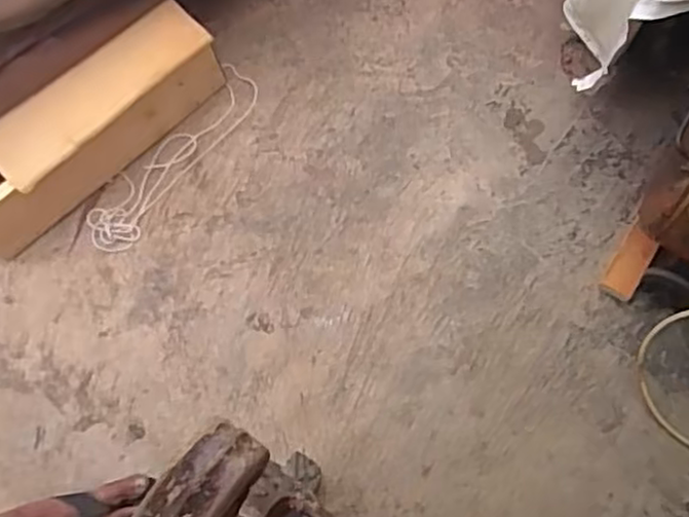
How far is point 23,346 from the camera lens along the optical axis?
120.0 centimetres

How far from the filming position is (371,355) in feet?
3.84

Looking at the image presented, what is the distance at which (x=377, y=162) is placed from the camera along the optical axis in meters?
1.25

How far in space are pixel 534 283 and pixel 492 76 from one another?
0.39 meters

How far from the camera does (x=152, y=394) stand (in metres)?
1.17

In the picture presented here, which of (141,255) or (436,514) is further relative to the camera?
(141,255)

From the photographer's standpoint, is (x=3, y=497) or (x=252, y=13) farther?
(x=252, y=13)

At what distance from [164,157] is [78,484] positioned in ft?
1.74

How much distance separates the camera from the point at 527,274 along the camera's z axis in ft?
3.85

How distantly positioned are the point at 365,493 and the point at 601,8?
2.828 ft

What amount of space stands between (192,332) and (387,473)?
1.253ft

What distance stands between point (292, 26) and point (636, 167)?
66.9 centimetres

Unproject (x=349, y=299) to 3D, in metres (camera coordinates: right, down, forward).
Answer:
(0.012, 0.067, 1.193)

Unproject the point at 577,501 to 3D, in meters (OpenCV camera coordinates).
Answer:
(0.361, 0.374, 1.081)

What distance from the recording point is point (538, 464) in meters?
1.10

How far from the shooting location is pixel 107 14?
1.09m

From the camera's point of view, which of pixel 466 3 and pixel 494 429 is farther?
pixel 466 3

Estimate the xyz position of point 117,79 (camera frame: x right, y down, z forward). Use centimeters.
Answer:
(-32.8, -26.4, 109.6)

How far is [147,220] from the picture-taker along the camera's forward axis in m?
1.25

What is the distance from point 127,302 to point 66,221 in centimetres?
17.4

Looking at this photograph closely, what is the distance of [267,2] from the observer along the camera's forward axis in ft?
4.35
